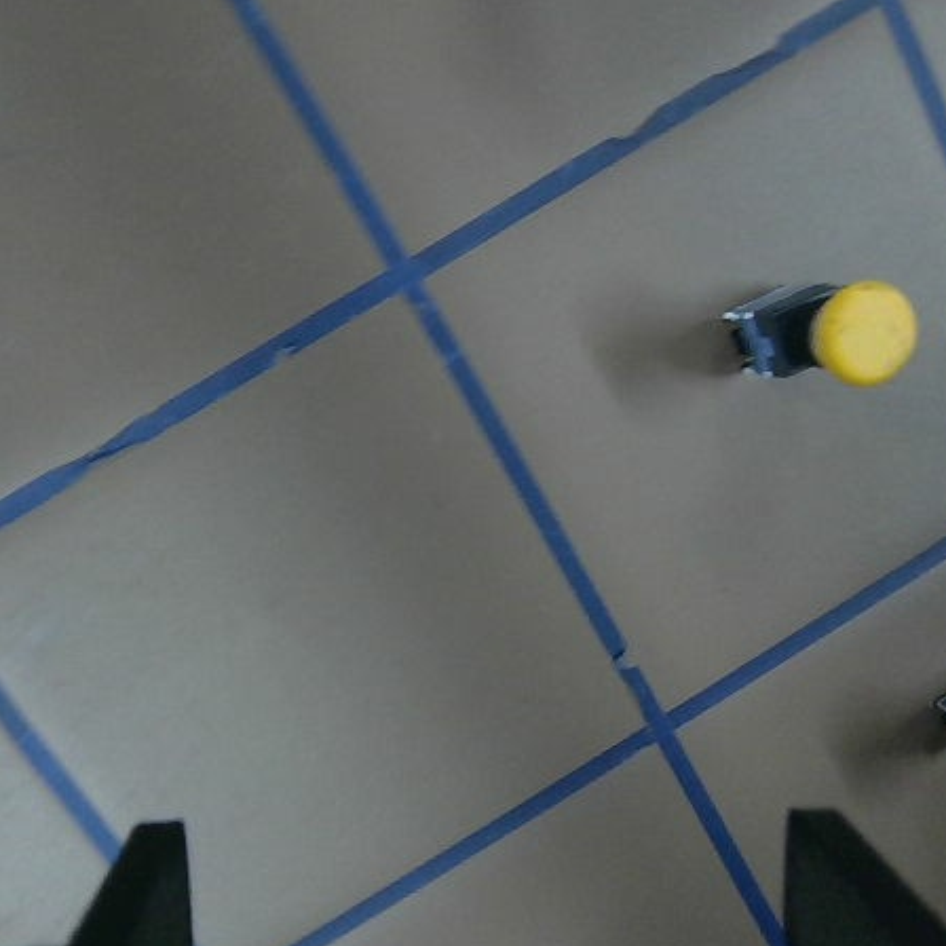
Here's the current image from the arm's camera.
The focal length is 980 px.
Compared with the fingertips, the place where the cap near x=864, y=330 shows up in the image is higher.
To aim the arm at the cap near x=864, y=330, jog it 17.0 cm to the right and 9.6 cm up.
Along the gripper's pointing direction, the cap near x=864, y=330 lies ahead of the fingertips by 24.8 cm.
